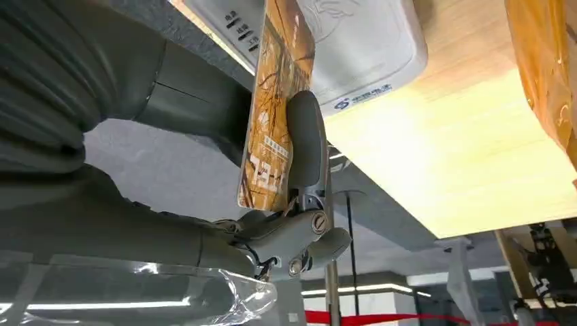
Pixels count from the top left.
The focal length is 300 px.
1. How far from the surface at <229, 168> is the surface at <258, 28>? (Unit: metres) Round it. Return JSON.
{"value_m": 1.83}
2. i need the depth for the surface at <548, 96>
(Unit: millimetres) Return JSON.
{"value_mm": 143}
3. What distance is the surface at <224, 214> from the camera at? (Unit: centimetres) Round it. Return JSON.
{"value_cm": 262}
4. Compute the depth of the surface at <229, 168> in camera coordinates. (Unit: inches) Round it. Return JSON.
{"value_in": 76}
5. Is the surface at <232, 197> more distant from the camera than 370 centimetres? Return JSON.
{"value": false}
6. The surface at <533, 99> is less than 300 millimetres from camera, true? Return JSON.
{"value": true}
